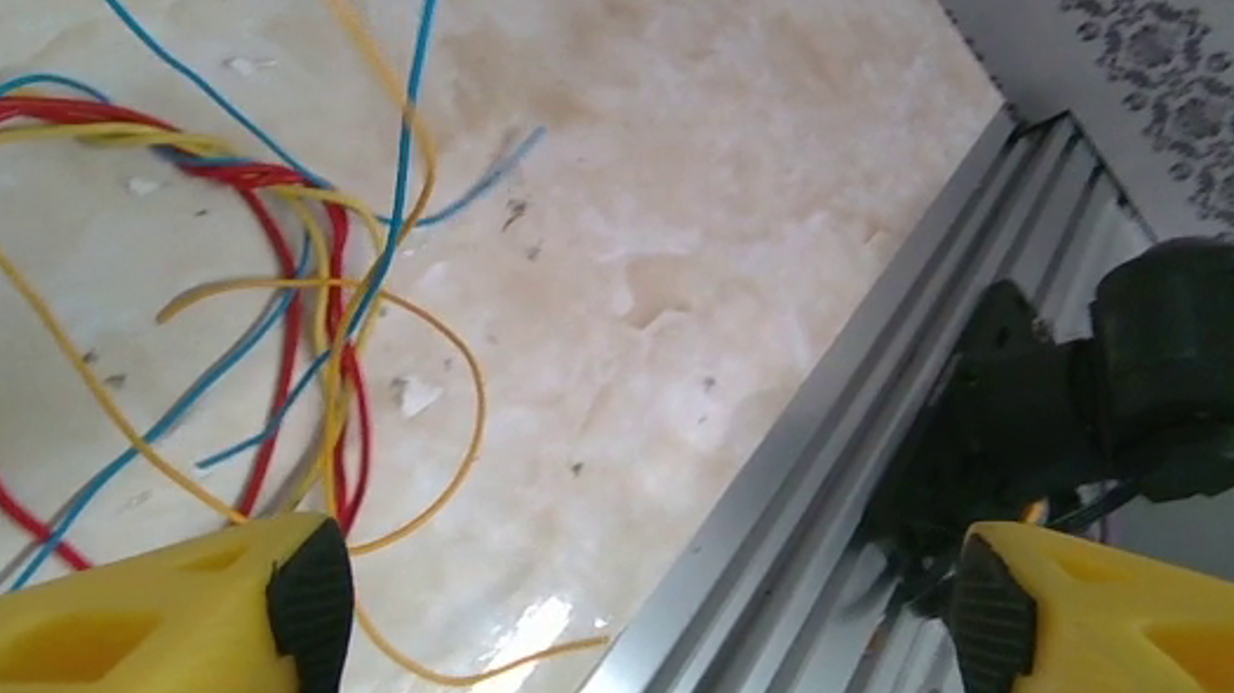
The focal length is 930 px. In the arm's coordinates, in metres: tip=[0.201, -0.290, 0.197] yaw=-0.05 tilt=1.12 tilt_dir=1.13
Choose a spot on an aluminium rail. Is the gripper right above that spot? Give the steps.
Aluminium rail: pixel (849, 456)
Spot straight below the gripper: (177, 672)
Error right in the image ≈ 0.244 m
Error up in the image ≈ 0.096 m
Image right, in the arm's axes = (cos(yaw), sin(yaw)) = (cos(-0.05), sin(-0.05)) = (0.999, -0.050)
Image up, in the arm's axes = (-sin(yaw), cos(yaw)) = (0.050, 0.999)
Move = error right × image right + error up × image up = 0.244 × (0.999, -0.050) + 0.096 × (0.050, 0.999) = (0.249, 0.084) m
Target = tip + move = (0.201, -0.290) + (0.249, 0.084) = (0.450, -0.206) m
Length of the move = √(0.249² + 0.084²) = 0.263 m
Lined up (within 0.02 m)? 0.263 ≥ 0.02, so no
